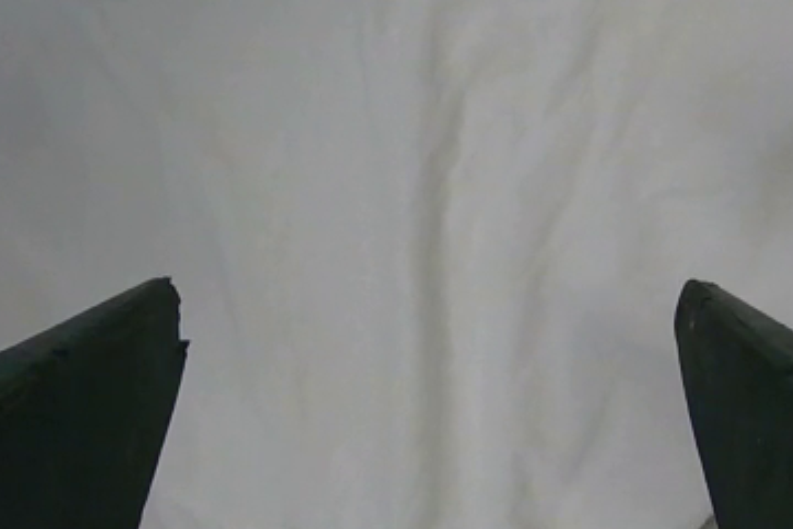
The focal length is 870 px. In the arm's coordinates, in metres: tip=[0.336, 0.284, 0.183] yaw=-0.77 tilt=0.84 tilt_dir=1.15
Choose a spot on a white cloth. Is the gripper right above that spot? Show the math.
White cloth: pixel (432, 14)
Where the gripper would land: (616, 206)
Error right in the picture ≈ -0.066 m
Error up in the picture ≈ 0.068 m
Picture right, in the arm's axes = (cos(yaw), sin(yaw)) = (cos(-0.77), sin(-0.77)) = (0.718, -0.696)
Picture up, in the arm's axes = (-sin(yaw), cos(yaw)) = (0.696, 0.718)
Move = error right × picture right + error up × picture up = -0.066 × (0.718, -0.696) + 0.068 × (0.696, 0.718) = (0.000, 0.095) m
New position = tip + move = (0.336, 0.284) + (0.000, 0.095) = (0.336, 0.379) m
Distance to move = √(0.000² + 0.095²) = 0.095 m
Lined up (within 0.02 m)? 0.095 ≥ 0.02, so no
